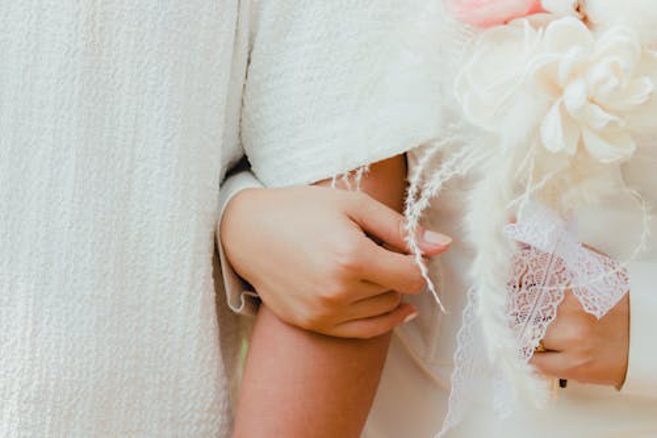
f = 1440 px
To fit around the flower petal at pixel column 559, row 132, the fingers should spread 2.2 centimetres.
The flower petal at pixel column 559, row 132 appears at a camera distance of 81.1 centimetres.
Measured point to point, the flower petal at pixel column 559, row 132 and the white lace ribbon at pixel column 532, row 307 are 14.0 centimetres apart.
